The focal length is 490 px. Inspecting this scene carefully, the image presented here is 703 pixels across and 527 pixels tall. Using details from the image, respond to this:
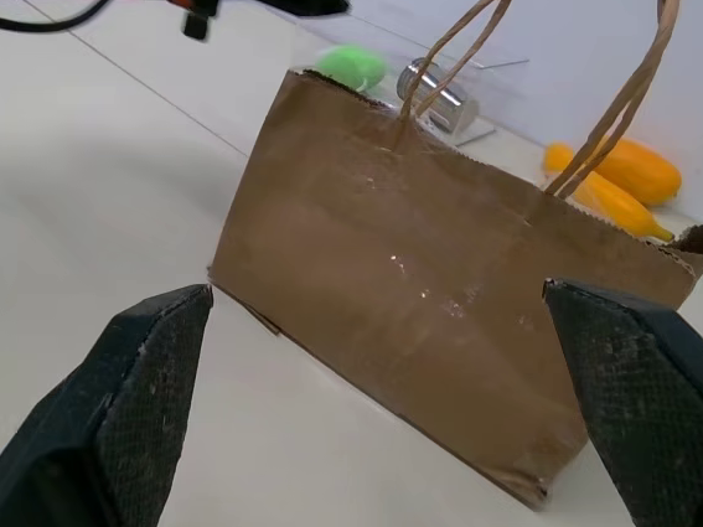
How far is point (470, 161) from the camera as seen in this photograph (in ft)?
0.73

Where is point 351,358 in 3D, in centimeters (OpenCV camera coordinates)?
(0.0, 5.1, 26.1)

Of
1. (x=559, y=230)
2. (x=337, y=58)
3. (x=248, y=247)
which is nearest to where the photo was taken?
(x=559, y=230)

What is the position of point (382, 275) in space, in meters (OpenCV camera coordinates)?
(0.015, 0.006, 0.244)

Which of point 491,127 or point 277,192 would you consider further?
point 491,127

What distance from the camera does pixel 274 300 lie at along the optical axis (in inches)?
10.74

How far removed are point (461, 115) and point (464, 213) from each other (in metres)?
0.39

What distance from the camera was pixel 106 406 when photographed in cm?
5.9

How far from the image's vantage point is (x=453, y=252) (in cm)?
22.9

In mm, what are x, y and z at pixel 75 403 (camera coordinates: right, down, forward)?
(-35, 18, 60)

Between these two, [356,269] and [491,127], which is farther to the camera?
[491,127]

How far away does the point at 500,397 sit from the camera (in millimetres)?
230

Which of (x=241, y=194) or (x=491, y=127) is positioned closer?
(x=241, y=194)

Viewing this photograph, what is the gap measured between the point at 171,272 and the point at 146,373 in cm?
23.6

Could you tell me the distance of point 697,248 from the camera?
0.21 meters

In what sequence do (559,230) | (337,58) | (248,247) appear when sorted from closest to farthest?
(559,230), (248,247), (337,58)

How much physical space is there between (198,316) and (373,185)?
0.16m

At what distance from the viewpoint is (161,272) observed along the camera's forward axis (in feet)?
0.94

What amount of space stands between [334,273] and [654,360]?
0.19m

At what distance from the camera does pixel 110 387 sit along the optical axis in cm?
6.2

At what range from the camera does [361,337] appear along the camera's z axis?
0.26m

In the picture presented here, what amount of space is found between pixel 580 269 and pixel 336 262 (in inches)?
4.44
